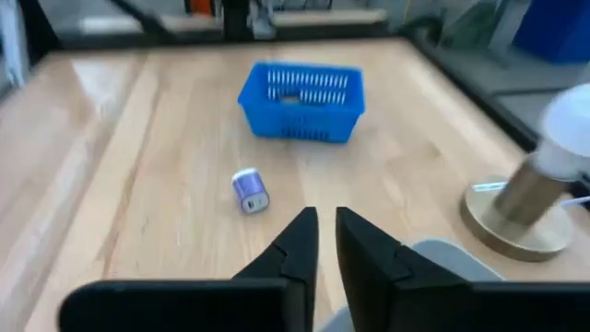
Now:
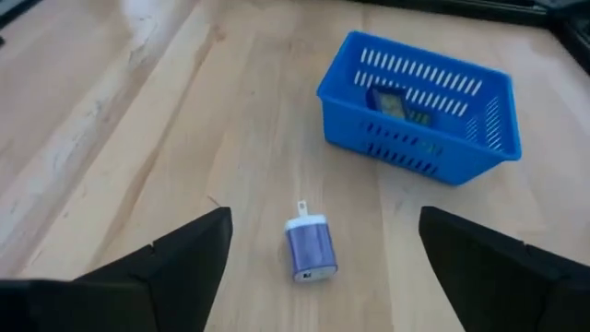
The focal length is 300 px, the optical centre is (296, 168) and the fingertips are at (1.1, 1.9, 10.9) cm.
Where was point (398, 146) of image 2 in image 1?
[298, 124]
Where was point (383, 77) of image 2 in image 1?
[285, 88]
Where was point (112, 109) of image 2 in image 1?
[96, 145]
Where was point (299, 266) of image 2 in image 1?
[243, 196]
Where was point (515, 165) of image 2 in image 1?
[383, 123]
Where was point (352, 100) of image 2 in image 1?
[263, 101]
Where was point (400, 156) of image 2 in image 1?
[303, 131]
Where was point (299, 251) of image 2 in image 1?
[242, 188]
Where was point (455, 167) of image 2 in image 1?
[338, 128]
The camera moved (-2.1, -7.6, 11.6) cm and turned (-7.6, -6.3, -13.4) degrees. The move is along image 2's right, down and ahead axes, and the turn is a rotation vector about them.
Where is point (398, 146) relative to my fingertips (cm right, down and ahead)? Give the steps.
Same point in image 1: (298, 124)
Lens distortion: small
Without the rotation = (298, 124) rotated by (7.6, 6.3, 13.4) degrees = (347, 88)
Parallax in y = 88 - 146 = -58 px
Pixels from centre = 88 - 168 = -80 px
Depth = (focal length · move down - pixels from centre · move ahead) / parallax = (300 · (-7.6) - (-80) · 11.6) / (-58) = (-2280 - (-928)) / (-58) = -1352 / (-58) = 23.3 cm
Right of the camera = (x - centre x) · depth / focal length = (398 - 296) · 23.3 / 300 = 7.9 cm
Down from the camera = (y - centre y) · depth / focal length = (146 - 168) · 23.3 / 300 = -1.7 cm
Offset = (right, down, depth) - fingertips = (7.9, -1.7, 23.3) - (1.1, 1.9, 10.9) = (6.8, -3.6, 12.4) cm
Between the fingers? no
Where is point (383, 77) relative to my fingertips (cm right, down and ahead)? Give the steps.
Same point in image 1: (285, 88)
Lens distortion: small
Without the rotation = (285, 88) rotated by (7.6, 6.3, 13.4) degrees = (343, 47)
Parallax in x = 343 - 383 = -40 px
Pixels from centre = 343 - 296 = 47 px
Depth = (focal length · move right - pixels from centre · move ahead) / parallax = (300 · (-2.1) - 47 · 11.6) / (-40) = (-630 - 545.2) / (-40) = -1175.2 / (-40) = 29.4 cm
Right of the camera = (x - centre x) · depth / focal length = (383 - 296) · 29.4 / 300 = 8.5 cm
Down from the camera = (y - centre y) · depth / focal length = (77 - 168) · 29.4 / 300 = -8.9 cm
Offset = (right, down, depth) - fingertips = (8.5, -8.9, 29.4) - (1.1, 1.9, 10.9) = (7.4, -10.8, 18.5) cm
Between the fingers? no
